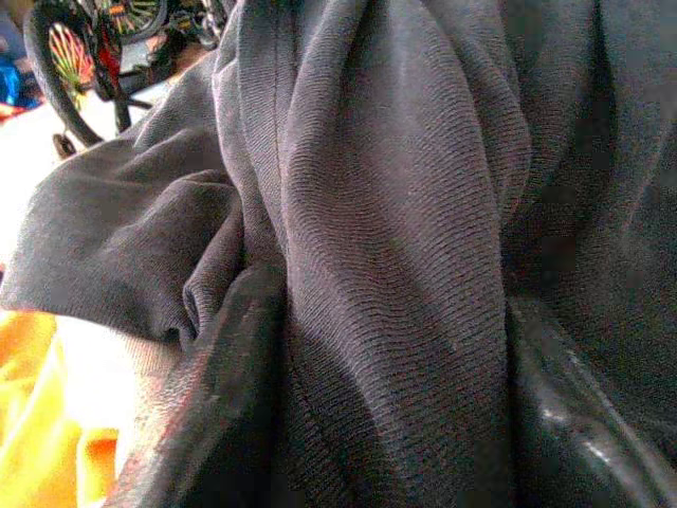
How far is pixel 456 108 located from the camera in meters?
0.079

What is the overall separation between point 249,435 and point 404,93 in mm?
69

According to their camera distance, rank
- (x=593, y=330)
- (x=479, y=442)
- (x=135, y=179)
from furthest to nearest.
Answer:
1. (x=135, y=179)
2. (x=593, y=330)
3. (x=479, y=442)

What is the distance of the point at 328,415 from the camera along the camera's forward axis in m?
0.070

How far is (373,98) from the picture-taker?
0.303ft

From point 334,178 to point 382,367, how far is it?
3.9cm

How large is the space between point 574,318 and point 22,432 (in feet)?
0.479

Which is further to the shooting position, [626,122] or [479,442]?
[626,122]

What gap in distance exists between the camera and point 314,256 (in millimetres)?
77

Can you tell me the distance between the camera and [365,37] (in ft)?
0.323

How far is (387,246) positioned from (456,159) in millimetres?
19

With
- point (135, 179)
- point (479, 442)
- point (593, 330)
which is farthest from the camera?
point (135, 179)

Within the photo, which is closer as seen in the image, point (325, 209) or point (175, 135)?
point (325, 209)

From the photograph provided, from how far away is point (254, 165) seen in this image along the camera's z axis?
108mm

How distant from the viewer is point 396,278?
0.074 metres

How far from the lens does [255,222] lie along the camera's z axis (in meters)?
0.103

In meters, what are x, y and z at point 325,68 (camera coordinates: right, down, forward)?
(-0.003, -0.040, 0.095)

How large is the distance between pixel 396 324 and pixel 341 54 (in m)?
0.062

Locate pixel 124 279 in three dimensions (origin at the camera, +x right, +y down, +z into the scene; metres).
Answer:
(-0.046, 0.007, 0.092)

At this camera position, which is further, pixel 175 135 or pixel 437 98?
pixel 175 135

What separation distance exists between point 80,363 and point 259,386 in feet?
0.177

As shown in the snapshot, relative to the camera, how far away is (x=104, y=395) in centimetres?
9.4

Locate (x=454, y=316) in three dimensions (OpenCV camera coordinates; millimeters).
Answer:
(19, 11, 69)
